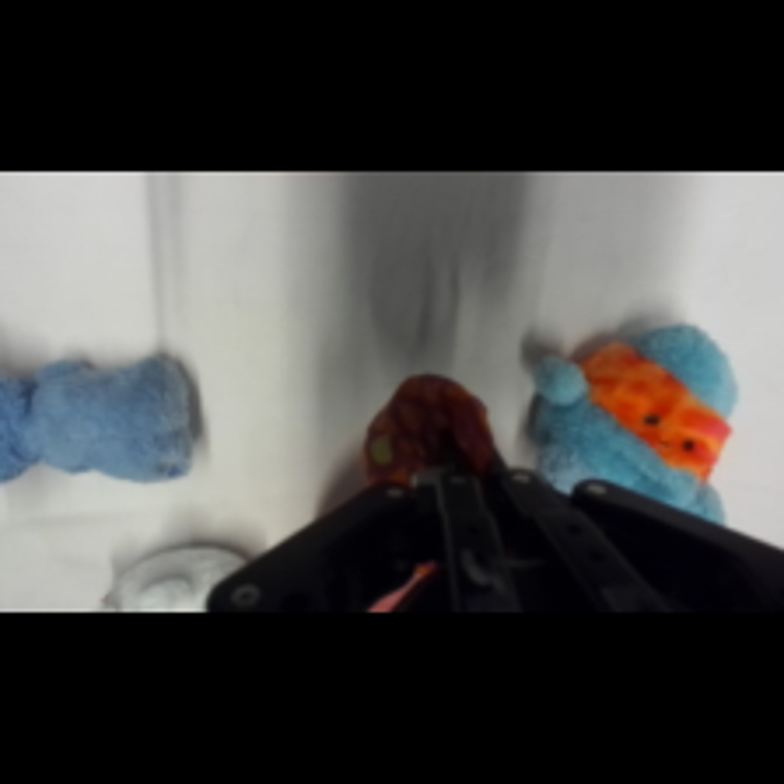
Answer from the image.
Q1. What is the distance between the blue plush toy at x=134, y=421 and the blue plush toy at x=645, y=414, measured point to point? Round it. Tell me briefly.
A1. About 30 centimeters, straight-line.

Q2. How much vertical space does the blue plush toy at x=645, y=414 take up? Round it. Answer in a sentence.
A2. It's 7 centimeters tall.

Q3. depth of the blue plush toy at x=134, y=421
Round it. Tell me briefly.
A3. Looks like 24 centimeters.

